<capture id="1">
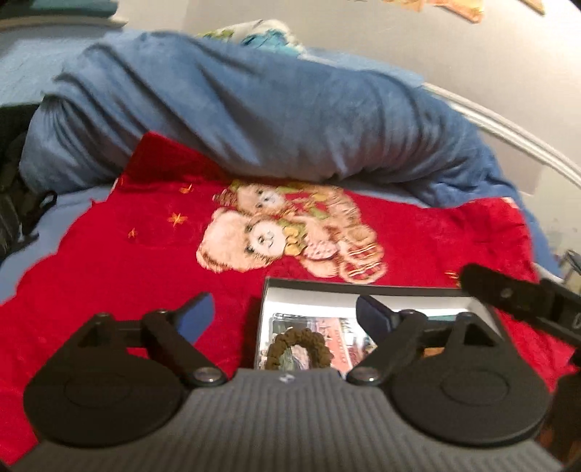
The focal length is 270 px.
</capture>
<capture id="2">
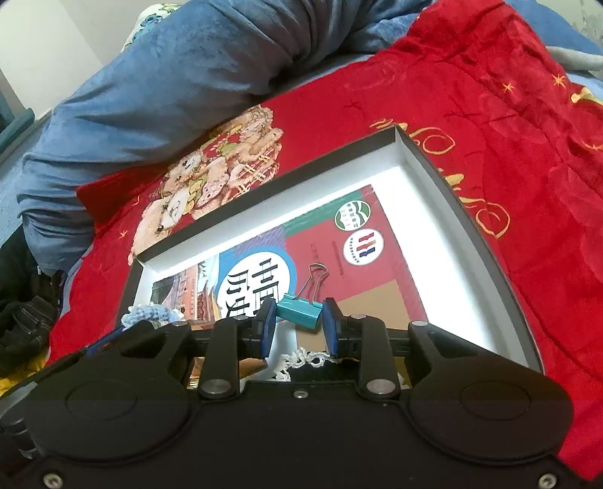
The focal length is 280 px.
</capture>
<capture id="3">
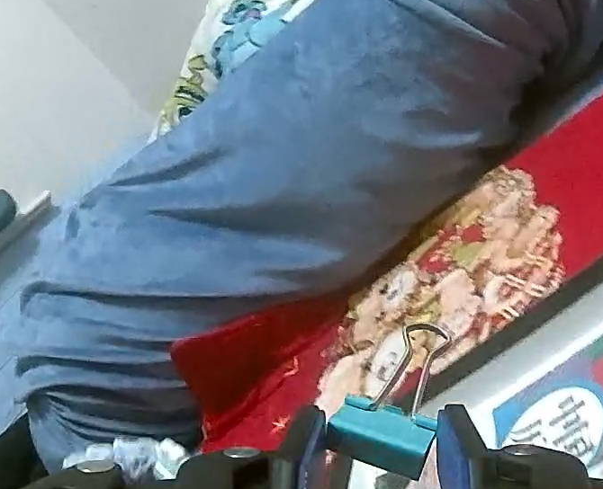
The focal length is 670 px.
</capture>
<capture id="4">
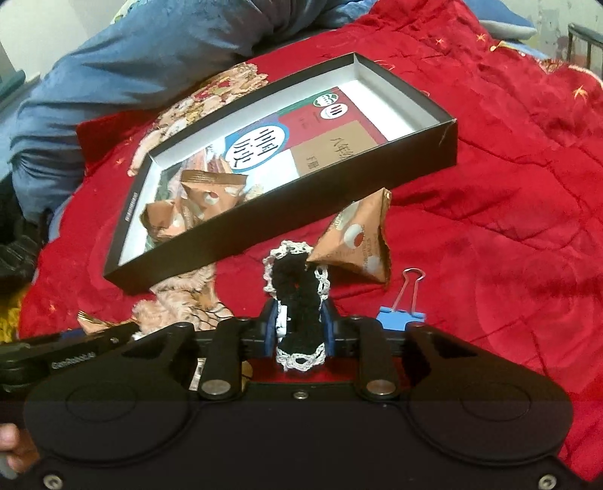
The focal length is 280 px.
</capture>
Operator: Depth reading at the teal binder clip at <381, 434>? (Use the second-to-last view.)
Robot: 13.4 cm or so.
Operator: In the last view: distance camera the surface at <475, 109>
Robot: The depth is 21.7 cm.
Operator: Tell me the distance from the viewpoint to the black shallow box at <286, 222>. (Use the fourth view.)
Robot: 20.5 cm or so.
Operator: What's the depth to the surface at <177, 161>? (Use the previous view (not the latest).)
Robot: 79.0 cm, roughly.
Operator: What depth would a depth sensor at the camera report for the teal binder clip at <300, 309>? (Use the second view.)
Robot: Approximately 13.8 cm.
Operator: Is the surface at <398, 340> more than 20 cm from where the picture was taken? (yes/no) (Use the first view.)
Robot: No
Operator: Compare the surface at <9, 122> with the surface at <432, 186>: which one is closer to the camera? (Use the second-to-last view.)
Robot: The surface at <432, 186> is in front.
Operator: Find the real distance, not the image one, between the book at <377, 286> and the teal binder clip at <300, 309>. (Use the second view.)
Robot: roughly 6.0 cm
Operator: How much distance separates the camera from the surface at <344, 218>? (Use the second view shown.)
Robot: Estimated at 22.1 cm.
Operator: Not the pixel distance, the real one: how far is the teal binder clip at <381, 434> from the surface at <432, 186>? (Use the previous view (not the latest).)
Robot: roughly 60.6 cm
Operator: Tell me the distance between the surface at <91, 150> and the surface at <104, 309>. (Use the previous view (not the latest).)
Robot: Around 77.0 cm.
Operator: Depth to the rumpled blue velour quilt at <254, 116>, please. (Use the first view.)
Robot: Its depth is about 47.0 cm.
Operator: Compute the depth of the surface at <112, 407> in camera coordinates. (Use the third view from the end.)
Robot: Maybe 4.1 cm.
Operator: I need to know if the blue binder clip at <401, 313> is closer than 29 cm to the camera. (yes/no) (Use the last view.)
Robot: Yes
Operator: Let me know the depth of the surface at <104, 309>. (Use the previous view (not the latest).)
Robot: 80.4 cm or so.
